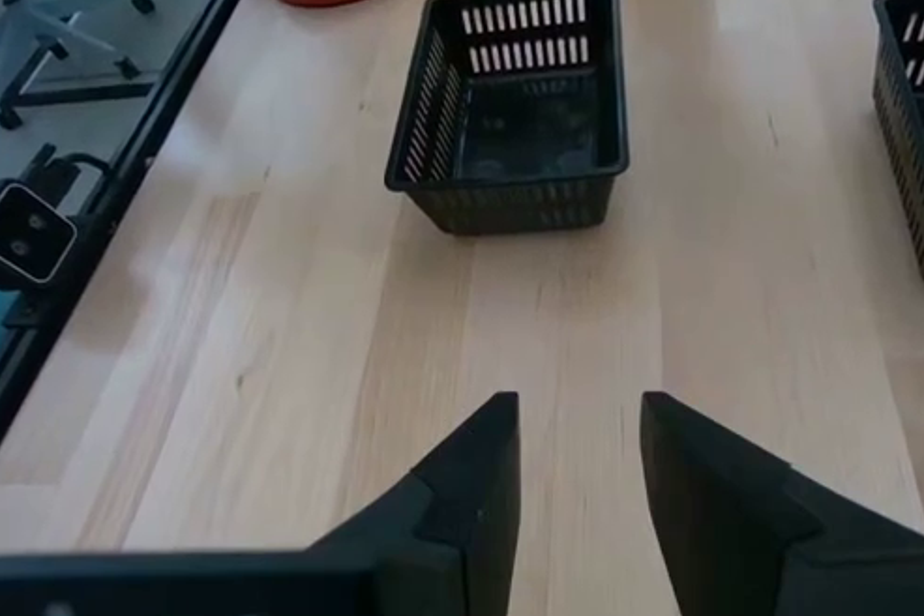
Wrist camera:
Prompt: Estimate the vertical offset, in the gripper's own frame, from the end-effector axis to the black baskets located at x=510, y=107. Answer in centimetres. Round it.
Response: 5 cm up

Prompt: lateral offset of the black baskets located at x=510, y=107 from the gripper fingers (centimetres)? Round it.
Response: 3 cm to the left

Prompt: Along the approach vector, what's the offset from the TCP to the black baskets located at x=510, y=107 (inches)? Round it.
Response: roughly 11 in

